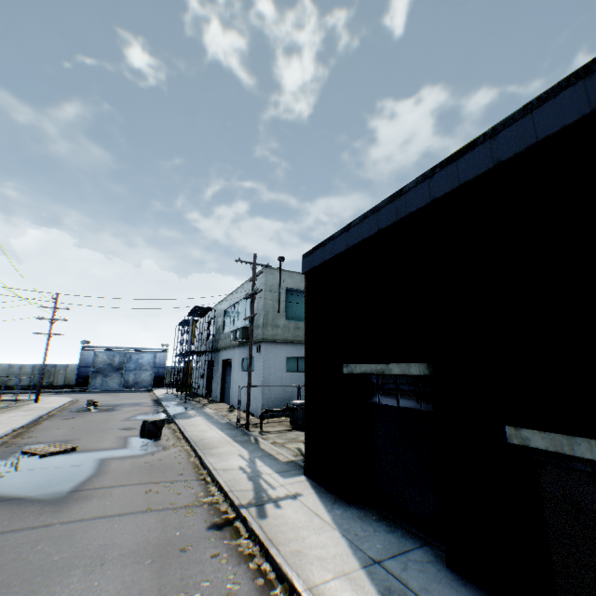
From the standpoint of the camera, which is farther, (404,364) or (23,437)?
(23,437)

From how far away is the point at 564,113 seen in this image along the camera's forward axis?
301 centimetres

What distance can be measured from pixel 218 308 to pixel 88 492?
24.3m

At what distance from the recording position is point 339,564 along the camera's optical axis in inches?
195

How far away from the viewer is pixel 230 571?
5.06 m

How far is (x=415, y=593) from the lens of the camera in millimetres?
4320

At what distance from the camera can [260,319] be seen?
2022 cm

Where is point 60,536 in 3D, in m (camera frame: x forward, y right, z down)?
(6.03, -4.82, 4.83)

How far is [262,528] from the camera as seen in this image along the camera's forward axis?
6039mm

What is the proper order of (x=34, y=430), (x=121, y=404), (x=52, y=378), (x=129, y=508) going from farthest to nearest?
(x=52, y=378), (x=121, y=404), (x=34, y=430), (x=129, y=508)

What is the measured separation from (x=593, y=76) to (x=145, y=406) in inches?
1208

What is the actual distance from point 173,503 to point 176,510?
46 centimetres

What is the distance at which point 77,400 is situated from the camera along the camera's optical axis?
29.9 metres

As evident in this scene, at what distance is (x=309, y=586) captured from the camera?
4445 mm

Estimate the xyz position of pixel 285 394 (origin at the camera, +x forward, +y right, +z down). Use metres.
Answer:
(19.62, -0.83, 6.35)

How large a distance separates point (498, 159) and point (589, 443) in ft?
11.7

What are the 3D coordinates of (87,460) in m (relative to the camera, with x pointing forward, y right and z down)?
(10.95, -7.75, 5.97)

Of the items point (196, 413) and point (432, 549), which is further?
point (196, 413)

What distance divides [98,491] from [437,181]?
1105 centimetres

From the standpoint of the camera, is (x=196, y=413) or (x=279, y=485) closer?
(x=279, y=485)

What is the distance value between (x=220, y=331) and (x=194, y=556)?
2526 centimetres

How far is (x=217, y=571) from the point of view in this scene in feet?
16.6

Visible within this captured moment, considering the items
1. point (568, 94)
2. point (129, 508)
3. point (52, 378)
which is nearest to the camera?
point (568, 94)
